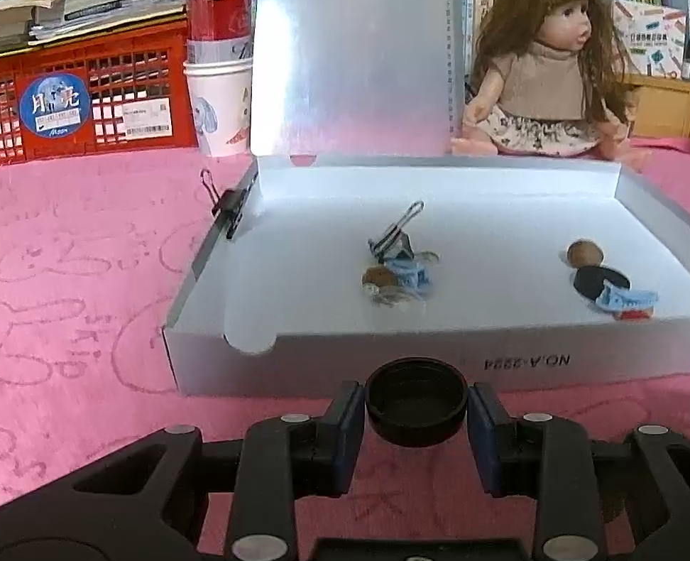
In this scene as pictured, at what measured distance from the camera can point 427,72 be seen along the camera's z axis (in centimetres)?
53.6

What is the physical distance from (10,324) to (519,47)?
0.524 meters

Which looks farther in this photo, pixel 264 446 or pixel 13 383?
pixel 13 383

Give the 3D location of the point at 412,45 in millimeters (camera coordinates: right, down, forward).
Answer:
(68, -254, 532)

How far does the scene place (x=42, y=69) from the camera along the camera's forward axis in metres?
0.532

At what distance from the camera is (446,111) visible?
53.6 cm

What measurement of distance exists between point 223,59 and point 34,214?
0.234m

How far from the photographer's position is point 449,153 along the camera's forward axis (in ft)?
1.727

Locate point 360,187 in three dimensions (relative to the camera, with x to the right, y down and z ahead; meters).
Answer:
(0.012, -0.071, 0.405)

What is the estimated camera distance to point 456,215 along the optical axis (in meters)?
0.374

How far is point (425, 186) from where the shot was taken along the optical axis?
1.328 ft

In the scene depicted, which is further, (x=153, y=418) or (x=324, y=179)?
(x=324, y=179)

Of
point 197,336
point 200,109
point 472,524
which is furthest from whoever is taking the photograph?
point 200,109

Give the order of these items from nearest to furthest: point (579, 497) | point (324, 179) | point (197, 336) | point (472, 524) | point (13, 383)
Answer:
point (579, 497) → point (472, 524) → point (197, 336) → point (13, 383) → point (324, 179)

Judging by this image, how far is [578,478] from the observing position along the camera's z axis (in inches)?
2.91

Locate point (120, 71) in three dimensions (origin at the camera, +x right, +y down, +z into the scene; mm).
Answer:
(-267, -236, 542)

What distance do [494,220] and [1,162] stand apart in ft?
2.031

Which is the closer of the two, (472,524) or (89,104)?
(472,524)

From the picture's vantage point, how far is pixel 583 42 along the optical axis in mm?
479

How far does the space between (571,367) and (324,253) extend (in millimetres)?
169

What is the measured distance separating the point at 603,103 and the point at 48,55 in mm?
642

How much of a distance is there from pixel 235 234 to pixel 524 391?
0.206 meters

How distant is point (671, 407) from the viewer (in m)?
0.200
